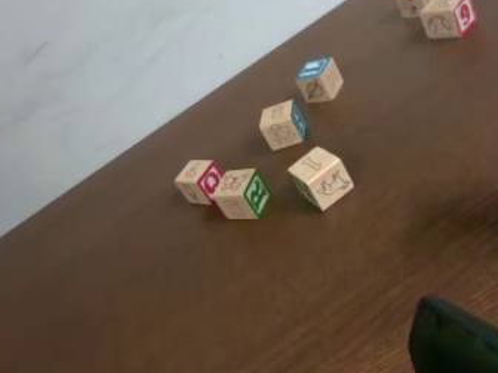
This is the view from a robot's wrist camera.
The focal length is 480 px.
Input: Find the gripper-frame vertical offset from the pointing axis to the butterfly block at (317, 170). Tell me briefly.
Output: Shift 3.5 inches down.
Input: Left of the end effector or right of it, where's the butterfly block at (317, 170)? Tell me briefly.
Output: It's right for the butterfly block at (317, 170).
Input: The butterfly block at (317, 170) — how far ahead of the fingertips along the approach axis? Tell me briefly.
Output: 9.1 inches ahead.
